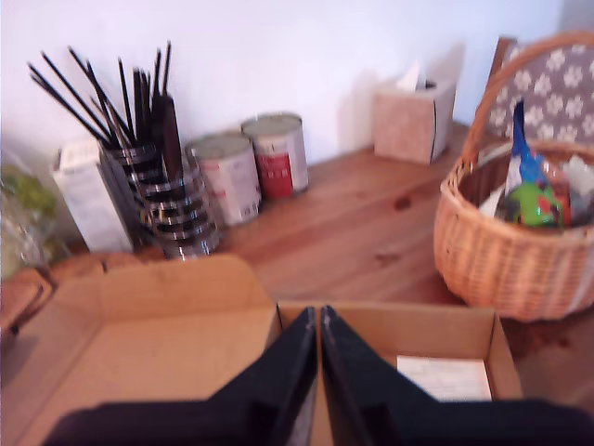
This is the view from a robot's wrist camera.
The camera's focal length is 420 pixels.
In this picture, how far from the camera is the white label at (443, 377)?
390 mm
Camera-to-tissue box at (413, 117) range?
723 mm
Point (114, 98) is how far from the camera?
581 mm
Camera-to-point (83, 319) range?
450 mm
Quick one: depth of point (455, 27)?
802 mm
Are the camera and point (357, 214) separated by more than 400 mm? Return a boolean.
True
